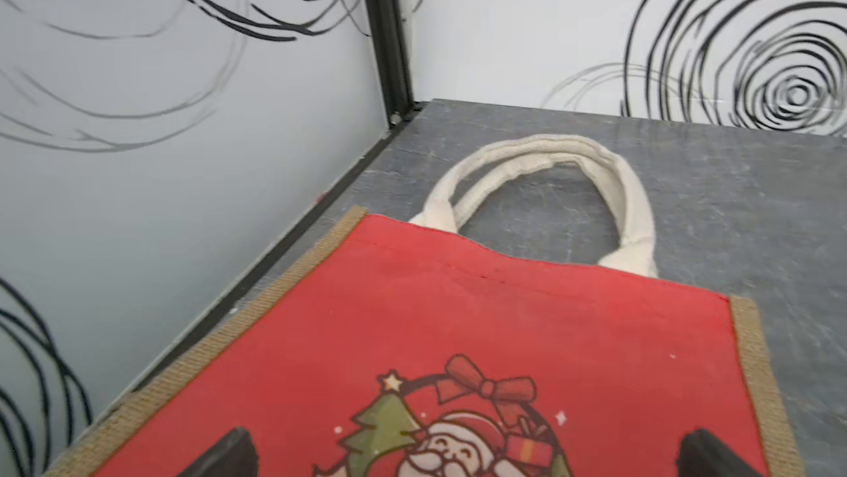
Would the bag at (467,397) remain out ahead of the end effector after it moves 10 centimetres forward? No
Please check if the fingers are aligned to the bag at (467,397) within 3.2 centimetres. No
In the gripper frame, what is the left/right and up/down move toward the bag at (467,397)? Left: 0.1 centimetres and down: 7.7 centimetres
